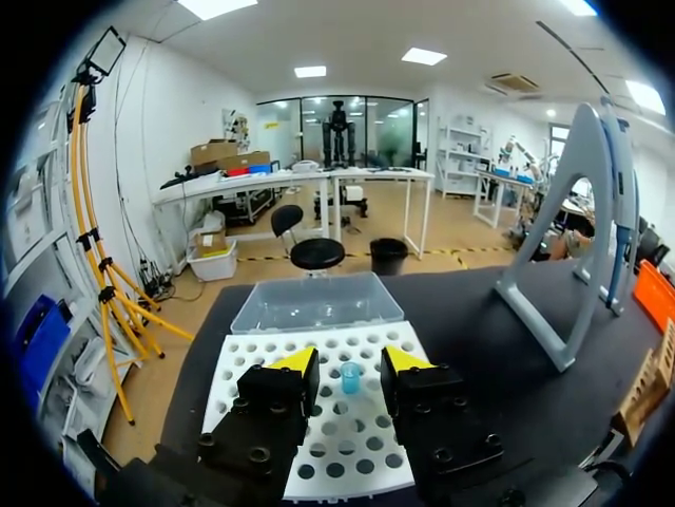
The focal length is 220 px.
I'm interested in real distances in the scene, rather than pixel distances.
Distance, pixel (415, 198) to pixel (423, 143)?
The actual distance between pixel (415, 198) and pixel (423, 143) is close to 227.6 centimetres.
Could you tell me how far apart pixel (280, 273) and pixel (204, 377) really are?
The straight-line distance between pixel (280, 273) and pixel (204, 377) is 164.1 centimetres.
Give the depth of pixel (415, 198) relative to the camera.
Pixel (415, 198) appears at a camera distance of 389.9 centimetres.
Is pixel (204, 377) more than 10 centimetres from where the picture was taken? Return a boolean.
True
